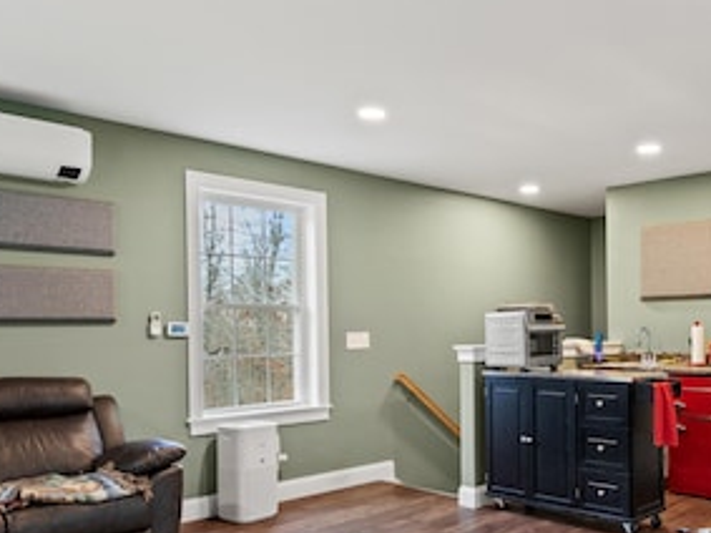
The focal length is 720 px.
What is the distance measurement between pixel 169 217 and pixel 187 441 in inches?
57.9

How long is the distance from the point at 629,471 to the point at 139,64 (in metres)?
3.38

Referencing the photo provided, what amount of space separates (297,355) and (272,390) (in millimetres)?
332

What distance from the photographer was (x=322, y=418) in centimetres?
555

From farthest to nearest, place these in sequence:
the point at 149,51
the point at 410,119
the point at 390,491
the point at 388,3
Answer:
the point at 390,491 → the point at 410,119 → the point at 149,51 → the point at 388,3

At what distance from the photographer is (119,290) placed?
480cm

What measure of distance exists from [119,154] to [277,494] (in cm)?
238

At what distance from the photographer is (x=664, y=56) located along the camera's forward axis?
334cm

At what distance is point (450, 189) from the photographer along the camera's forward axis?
6591mm

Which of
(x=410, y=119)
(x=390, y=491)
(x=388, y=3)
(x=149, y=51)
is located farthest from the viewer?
(x=390, y=491)

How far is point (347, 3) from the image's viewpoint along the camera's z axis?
3.04 m

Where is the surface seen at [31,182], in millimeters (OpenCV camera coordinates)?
(-1763, -440, 4554)

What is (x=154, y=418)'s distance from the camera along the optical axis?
191 inches

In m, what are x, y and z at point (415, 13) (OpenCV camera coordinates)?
(0.27, -1.02, 3.08)

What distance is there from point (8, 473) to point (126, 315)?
1.21 meters

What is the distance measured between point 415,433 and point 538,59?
3629mm

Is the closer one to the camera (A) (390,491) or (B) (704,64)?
(B) (704,64)

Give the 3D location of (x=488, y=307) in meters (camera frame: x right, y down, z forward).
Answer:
(1.32, 0.41, 6.88)

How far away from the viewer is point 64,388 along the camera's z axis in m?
4.24

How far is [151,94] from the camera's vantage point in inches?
170

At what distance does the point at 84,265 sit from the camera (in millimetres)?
4686

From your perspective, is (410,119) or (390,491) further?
(390,491)
